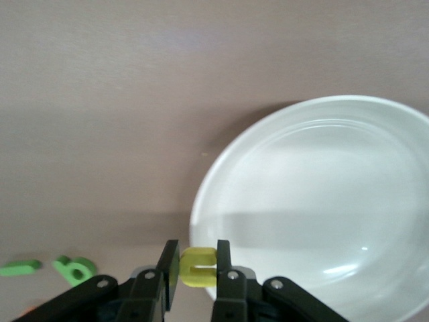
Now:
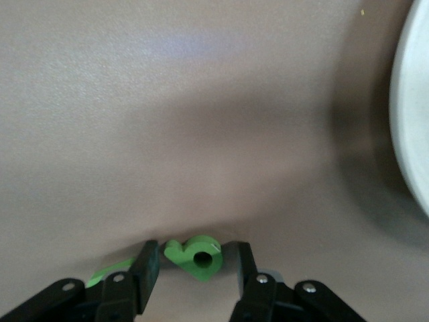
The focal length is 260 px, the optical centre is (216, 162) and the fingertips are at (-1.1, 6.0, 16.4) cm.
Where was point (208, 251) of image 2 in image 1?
[81, 270]
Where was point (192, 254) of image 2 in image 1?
[71, 269]
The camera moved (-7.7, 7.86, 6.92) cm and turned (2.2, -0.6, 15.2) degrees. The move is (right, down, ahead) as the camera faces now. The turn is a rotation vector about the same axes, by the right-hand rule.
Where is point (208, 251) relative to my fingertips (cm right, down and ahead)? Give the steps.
Same point in image 1: (81, 270)
Lens distortion: small
With the camera's turn undone = (81, 270) rotated by (-2.2, 0.6, -15.2) degrees = (117, 313)
Shift in x = 117 − 208 = -91 px
Pixels from centre = 117 − 216 = -99 px
Depth = (focal length × move right − pixels from centre × move ahead) / shift = (260 × (-7.7) − (-99) × 6.92) / (-91) = (-2002 − (-685.08)) / (-91) = -1316.92 / (-91) = 14.5 cm
Right of the camera = (x − centre x) × depth / focal length = (208 − 216) × 14.5 / 260 = -0.4 cm
Down from the camera = (y − centre y) × depth / focal length = (251 − 162) × 14.5 / 260 = 5.0 cm
From the fingertips = (right, down, depth) − fingertips = (-0.4, 5.0, 14.5) − (-1.1, 6.0, 16.4) = (0.7, -1.0, -1.9) cm
Between the fingers? maybe
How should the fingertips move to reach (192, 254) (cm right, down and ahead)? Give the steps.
Same point in image 1: (71, 269)
Lens distortion: small
With the camera's turn undone = (71, 269) rotated by (-2.2, 0.6, -15.2) degrees = (107, 315)
Shift in x = 107 − 192 = -85 px
Pixels from centre = 107 − 216 = -109 px
Depth = (focal length × move right − pixels from centre × move ahead) / shift = (260 × (-7.7) − (-109) × 6.92) / (-85) = (-2002 − (-754.28)) / (-85) = -1247.72 / (-85) = 14.7 cm
Right of the camera = (x − centre x) × depth / focal length = (192 − 216) × 14.7 / 260 = -1.4 cm
Down from the camera = (y − centre y) × depth / focal length = (254 − 162) × 14.7 / 260 = 5.2 cm
From the fingertips = (right, down, depth) − fingertips = (-1.4, 5.2, 14.7) − (-1.1, 6.0, 16.4) = (-0.3, -0.8, -1.7) cm
Between the fingers? yes
